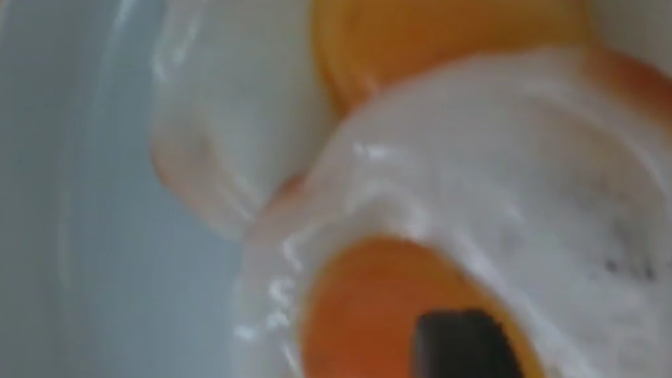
Quick one: depth of the point at x=624, y=292?
1: 26 centimetres 2: 14 centimetres
2
Quick one: depth of the point at x=161, y=17?
1: 25 centimetres 2: 17 centimetres
2
Quick one: depth of the point at x=250, y=236?
1: 17 centimetres 2: 31 centimetres
1
